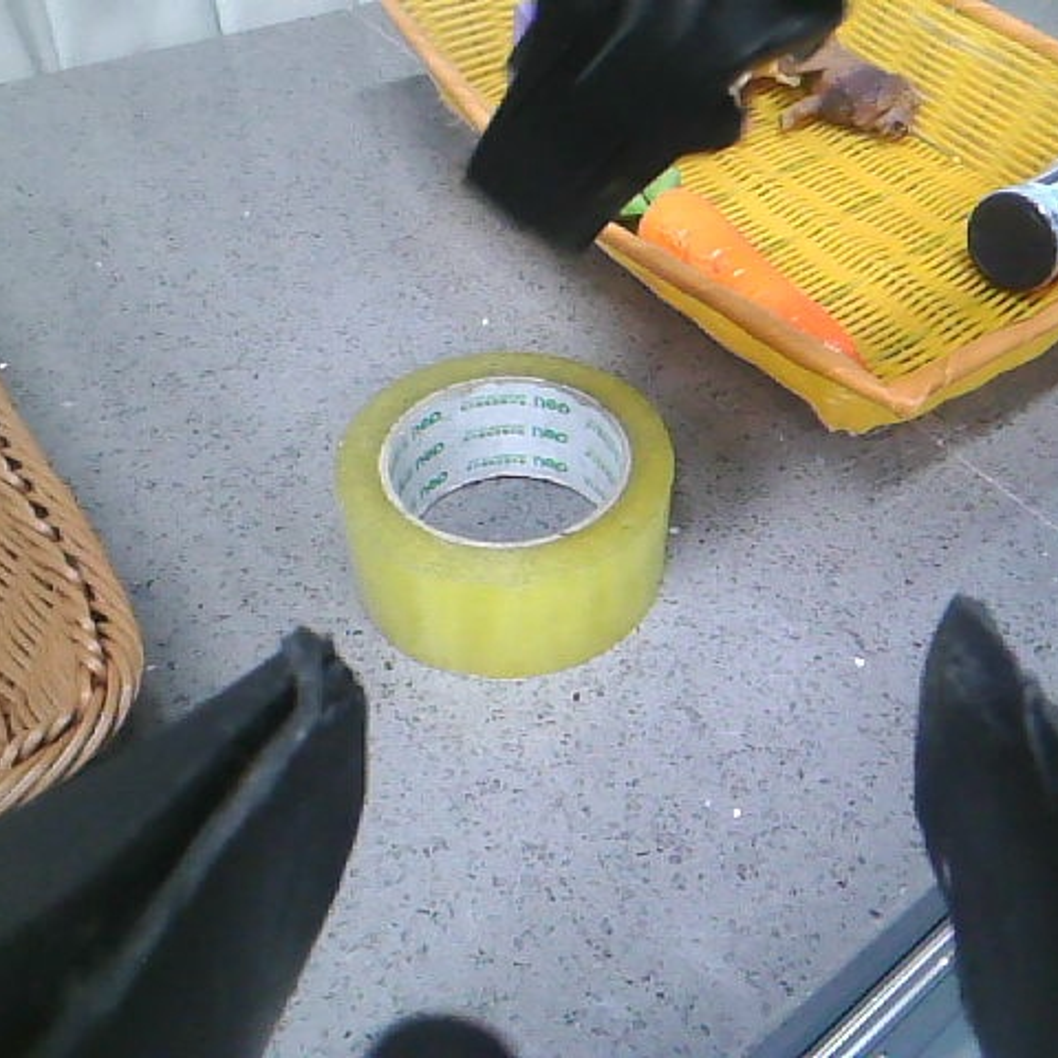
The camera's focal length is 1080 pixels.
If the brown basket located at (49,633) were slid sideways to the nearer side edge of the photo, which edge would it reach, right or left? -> Left.
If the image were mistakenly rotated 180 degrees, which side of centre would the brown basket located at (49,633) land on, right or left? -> Right.
